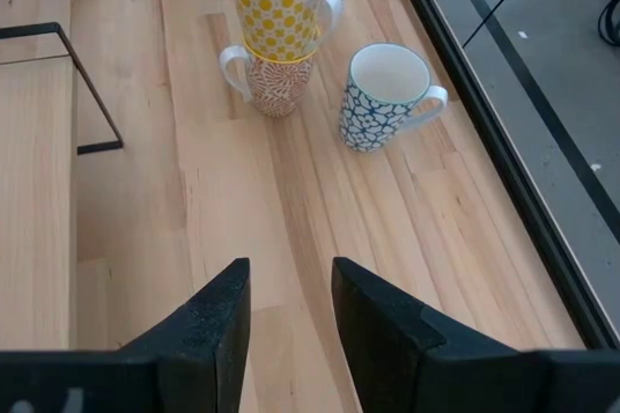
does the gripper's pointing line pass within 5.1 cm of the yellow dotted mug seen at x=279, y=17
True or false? False
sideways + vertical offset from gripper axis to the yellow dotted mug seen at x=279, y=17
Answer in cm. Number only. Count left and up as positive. [-0.6, 10.0]
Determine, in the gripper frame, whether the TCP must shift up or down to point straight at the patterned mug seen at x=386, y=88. up
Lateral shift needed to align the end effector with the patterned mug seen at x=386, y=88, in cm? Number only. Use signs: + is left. -12.7
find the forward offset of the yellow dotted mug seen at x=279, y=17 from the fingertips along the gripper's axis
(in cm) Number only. 29.6
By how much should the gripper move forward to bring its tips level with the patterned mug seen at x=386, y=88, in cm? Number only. 33.7
